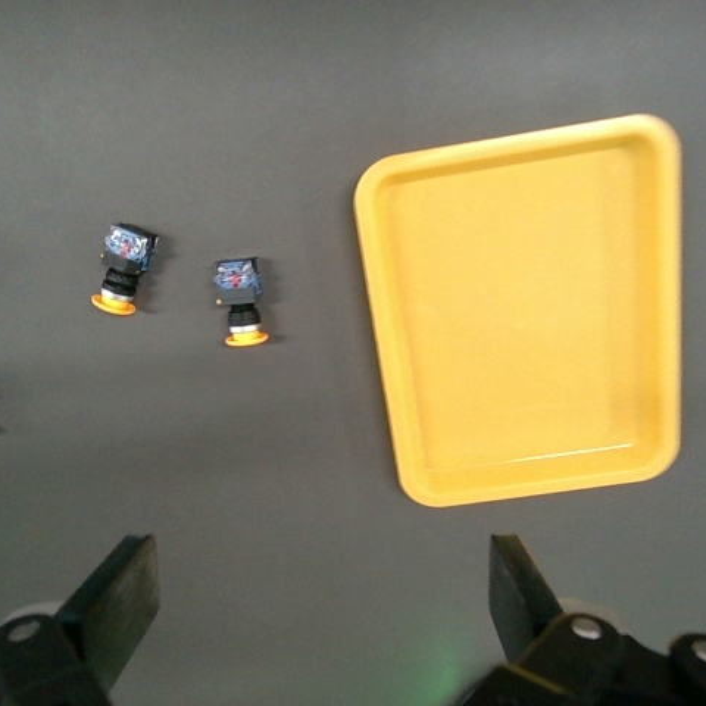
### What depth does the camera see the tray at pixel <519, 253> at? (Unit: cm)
Approximately 51 cm

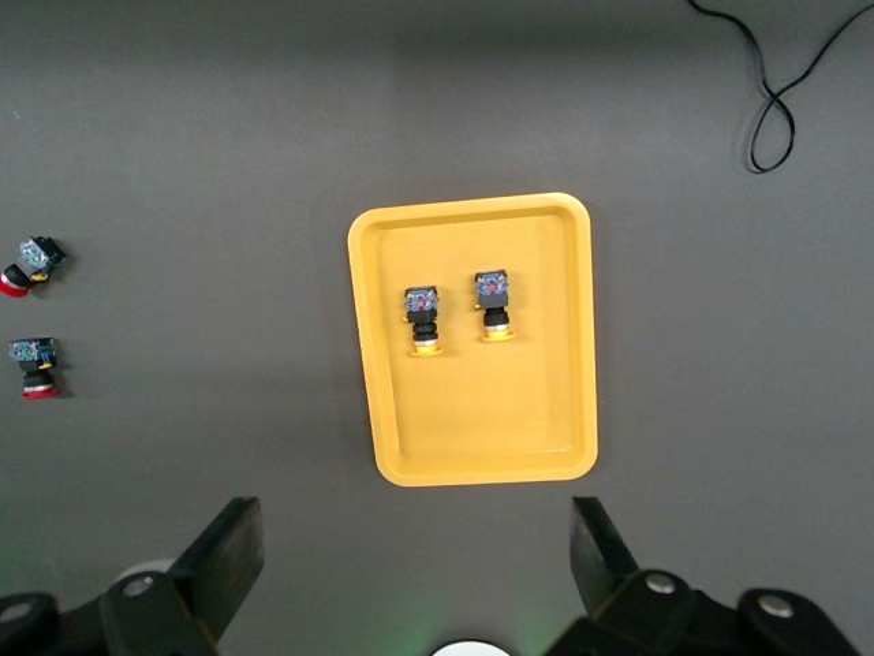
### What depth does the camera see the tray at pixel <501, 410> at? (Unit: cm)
Approximately 64 cm

